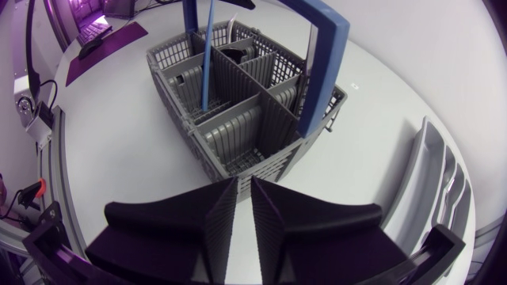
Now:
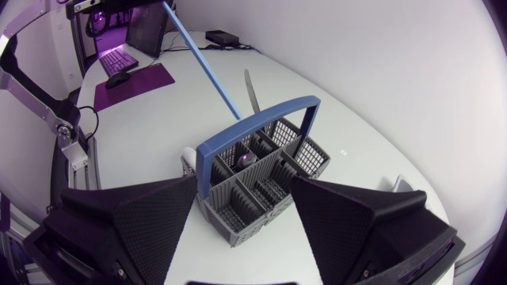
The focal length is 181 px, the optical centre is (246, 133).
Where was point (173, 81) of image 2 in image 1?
[146, 33]
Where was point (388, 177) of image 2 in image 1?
[412, 121]
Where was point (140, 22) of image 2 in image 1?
out of view
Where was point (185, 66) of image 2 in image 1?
[161, 18]
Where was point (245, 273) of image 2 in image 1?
[234, 261]
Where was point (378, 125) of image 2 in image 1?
[390, 62]
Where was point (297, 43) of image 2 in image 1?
out of view
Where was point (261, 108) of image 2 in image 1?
hidden
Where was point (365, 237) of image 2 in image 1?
on the gripper
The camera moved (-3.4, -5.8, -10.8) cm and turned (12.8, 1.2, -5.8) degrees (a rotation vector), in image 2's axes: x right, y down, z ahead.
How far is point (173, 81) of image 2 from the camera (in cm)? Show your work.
Same point in image 1: (146, 33)
Lens distortion: too large to triangulate
Depth ≈ 65.4 cm
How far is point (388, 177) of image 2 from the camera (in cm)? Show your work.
Same point in image 1: (412, 121)
Lens distortion: too large to triangulate
Depth ≈ 42.4 cm
